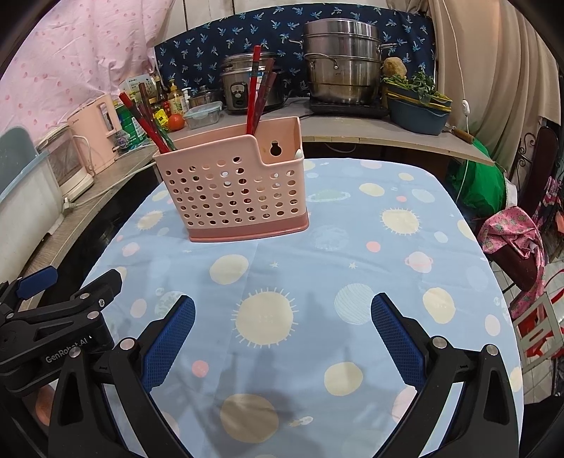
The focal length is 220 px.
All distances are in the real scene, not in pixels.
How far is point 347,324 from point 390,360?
0.195 ft

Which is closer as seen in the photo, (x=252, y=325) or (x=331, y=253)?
(x=252, y=325)

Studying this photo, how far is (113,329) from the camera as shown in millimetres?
212

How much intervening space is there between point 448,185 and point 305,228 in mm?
760

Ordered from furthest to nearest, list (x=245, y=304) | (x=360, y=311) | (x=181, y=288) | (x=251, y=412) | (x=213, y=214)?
1. (x=213, y=214)
2. (x=181, y=288)
3. (x=245, y=304)
4. (x=360, y=311)
5. (x=251, y=412)

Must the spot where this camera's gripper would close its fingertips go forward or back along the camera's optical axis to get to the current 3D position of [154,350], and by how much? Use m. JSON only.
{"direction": "back", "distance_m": 0.067}

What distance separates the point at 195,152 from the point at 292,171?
0.115m

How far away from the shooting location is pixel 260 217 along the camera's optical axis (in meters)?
0.290

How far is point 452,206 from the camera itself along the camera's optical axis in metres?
0.320

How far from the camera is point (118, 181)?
38.8cm

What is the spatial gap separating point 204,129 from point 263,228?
0.604 metres

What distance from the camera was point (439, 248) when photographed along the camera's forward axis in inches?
9.90

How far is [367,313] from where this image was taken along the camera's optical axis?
207 millimetres

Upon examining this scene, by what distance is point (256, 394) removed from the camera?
162mm

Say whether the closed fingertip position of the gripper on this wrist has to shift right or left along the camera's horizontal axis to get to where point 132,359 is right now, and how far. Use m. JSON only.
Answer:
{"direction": "left", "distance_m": 0.055}

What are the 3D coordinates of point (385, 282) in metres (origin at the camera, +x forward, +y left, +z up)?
(0.229, -0.117, -0.053)

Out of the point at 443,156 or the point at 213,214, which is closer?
the point at 213,214

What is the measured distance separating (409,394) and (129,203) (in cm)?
77.9

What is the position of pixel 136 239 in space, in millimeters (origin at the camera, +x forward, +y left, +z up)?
(343, 276, -5)

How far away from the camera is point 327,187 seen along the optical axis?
38.4cm

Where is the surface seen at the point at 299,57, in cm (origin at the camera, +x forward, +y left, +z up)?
(78.5, -7.6, 85.6)

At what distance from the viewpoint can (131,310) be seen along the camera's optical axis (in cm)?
23.4

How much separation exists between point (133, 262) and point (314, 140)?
0.490 m

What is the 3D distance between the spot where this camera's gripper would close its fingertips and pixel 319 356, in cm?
9.9

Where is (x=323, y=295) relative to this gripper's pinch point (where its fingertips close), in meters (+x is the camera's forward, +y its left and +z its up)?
(0.101, -0.042, -0.028)

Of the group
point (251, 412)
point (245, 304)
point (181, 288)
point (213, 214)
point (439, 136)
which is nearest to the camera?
point (251, 412)
